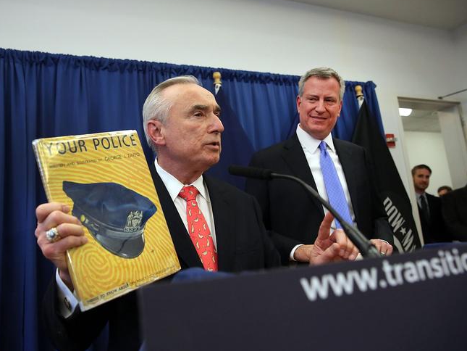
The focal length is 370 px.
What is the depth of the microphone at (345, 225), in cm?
80.3
